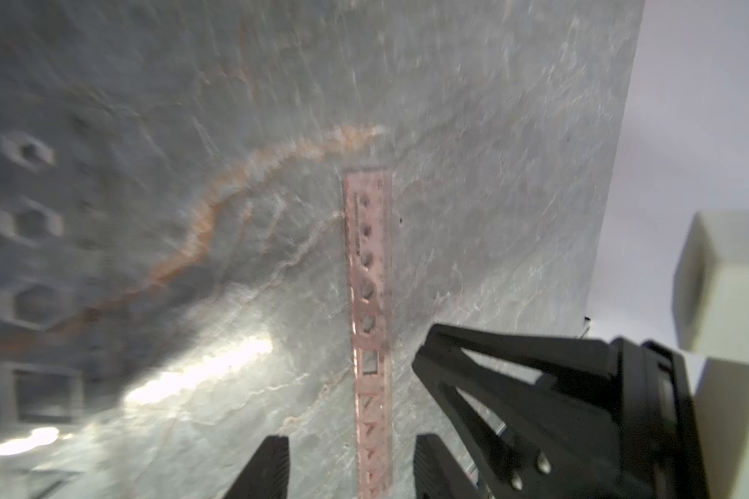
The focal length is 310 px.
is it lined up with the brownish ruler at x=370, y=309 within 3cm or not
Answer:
yes
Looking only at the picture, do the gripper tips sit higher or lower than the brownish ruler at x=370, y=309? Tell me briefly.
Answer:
The gripper tips are lower in the picture.
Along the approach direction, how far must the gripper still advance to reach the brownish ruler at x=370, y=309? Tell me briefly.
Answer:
8.6cm ahead.
